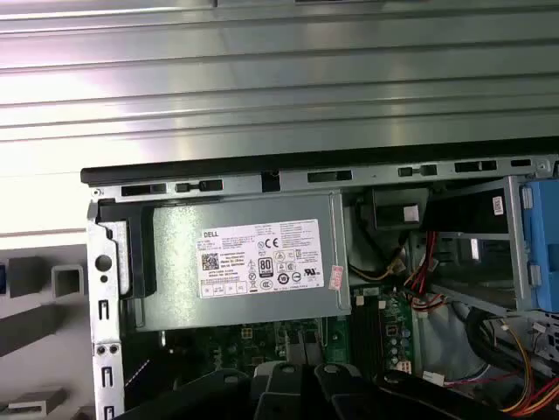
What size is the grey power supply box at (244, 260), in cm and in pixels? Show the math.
True size: about 11.8 cm
Edge pixels: (155, 268), (345, 251)
Size in the image = sqrt((345 - 155)^2 + (268 - 251)^2) = 191 px
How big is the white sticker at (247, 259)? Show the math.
True size: about 7.7 cm
Edge pixels: (197, 264), (321, 253)
Size in the image = sqrt((321 - 197)^2 + (264 - 253)^2) = 124 px
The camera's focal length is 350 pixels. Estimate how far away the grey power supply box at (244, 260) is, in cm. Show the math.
Depth = focal length * true size / size in the image = 350 * 11.8 / 191 = 21.6 cm
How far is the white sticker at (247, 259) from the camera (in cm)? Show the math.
Depth = focal length * true size / size in the image = 350 * 7.7 / 124 = 21.7 cm
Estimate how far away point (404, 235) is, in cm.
32.9
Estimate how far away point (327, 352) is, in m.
0.351
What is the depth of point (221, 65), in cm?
38.0
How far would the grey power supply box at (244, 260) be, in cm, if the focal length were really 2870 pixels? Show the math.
Depth = focal length * true size / size in the image = 2870 * 11.8 / 191 = 177.3 cm
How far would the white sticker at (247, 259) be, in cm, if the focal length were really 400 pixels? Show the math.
Depth = focal length * true size / size in the image = 400 * 7.7 / 124 = 24.8 cm
